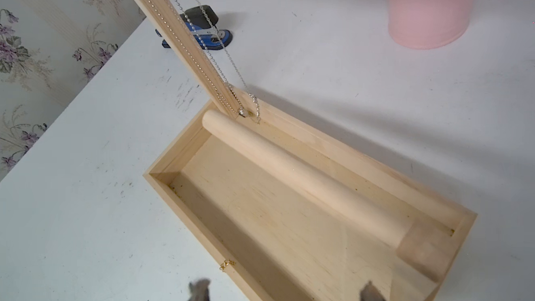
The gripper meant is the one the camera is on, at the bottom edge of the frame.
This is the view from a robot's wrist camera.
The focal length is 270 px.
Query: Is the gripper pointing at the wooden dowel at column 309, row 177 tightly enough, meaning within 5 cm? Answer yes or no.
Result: Yes
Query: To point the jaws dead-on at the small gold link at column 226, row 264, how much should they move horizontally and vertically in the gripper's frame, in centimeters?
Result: left 4.9, down 10.5
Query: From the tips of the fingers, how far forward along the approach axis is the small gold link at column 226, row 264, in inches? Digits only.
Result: 4.2
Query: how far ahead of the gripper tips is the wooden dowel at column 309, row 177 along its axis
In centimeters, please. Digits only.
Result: 4.6
